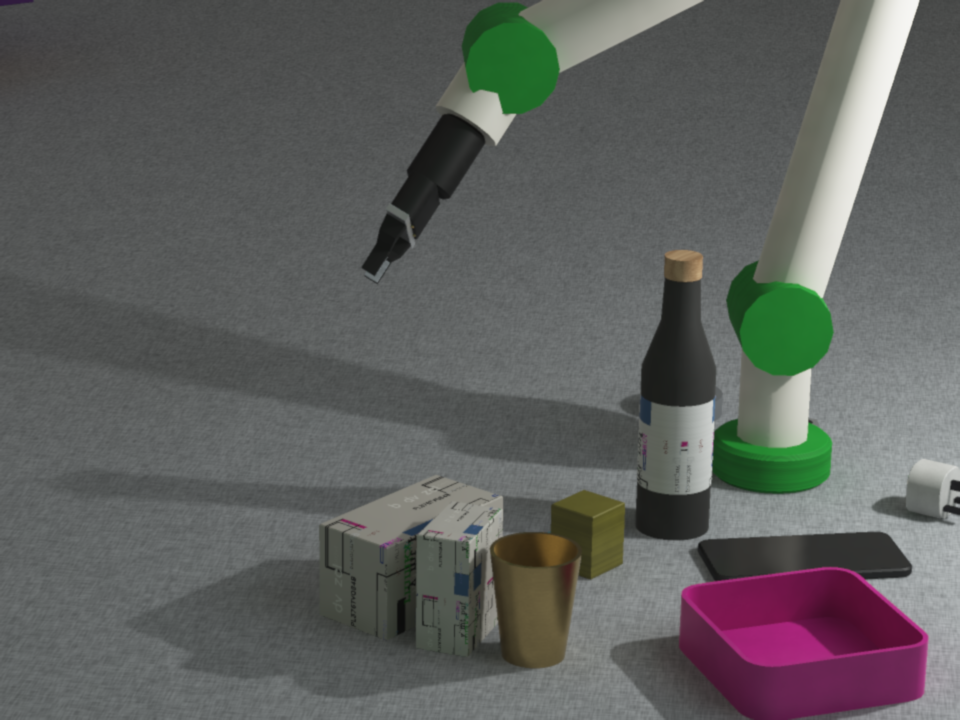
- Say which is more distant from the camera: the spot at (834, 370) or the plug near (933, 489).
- the spot at (834, 370)
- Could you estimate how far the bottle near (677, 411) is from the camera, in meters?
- 2.06 meters
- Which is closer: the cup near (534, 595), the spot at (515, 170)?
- the cup near (534, 595)
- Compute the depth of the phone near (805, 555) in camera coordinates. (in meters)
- 2.05 meters
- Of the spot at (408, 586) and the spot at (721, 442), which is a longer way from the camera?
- the spot at (721, 442)
